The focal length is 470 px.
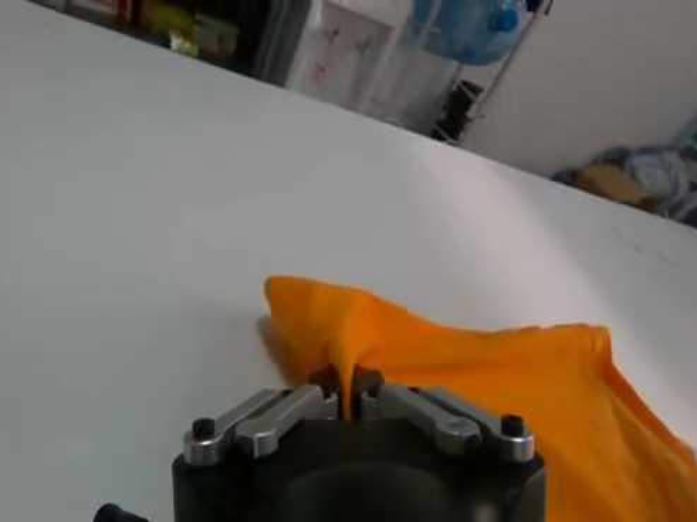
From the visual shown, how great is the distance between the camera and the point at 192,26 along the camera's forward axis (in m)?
1.519

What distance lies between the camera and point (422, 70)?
1.926m

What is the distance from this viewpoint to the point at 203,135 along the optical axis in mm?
409

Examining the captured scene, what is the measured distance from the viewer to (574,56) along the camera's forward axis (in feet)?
6.724

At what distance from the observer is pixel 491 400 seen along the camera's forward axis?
0.281 meters

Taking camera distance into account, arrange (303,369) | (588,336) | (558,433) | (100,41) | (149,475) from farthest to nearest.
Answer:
(100,41) > (588,336) > (558,433) > (303,369) > (149,475)

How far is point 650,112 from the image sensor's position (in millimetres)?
2337

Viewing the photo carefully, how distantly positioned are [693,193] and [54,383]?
9.539ft

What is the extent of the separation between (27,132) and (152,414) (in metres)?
0.233

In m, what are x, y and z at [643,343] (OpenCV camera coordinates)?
(0.282, 0.080, 0.465)

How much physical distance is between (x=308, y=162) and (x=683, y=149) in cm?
270.9

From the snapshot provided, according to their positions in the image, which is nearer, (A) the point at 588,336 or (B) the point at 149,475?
(B) the point at 149,475

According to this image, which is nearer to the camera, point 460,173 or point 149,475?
point 149,475

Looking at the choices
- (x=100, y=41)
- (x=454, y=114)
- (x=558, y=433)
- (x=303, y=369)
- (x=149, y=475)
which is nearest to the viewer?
(x=149, y=475)

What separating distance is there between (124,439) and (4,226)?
0.143 meters

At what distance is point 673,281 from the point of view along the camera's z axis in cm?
64.3

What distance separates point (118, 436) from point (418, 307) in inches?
8.80

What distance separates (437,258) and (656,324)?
0.273m

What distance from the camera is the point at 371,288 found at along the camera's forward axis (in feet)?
1.127

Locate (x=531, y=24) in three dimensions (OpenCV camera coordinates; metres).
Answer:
(0.588, -0.762, 1.558)

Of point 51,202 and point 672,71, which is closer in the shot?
point 51,202

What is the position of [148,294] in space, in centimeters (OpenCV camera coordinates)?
(-11.0, 1.8, 25.0)

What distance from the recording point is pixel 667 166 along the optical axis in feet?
7.821
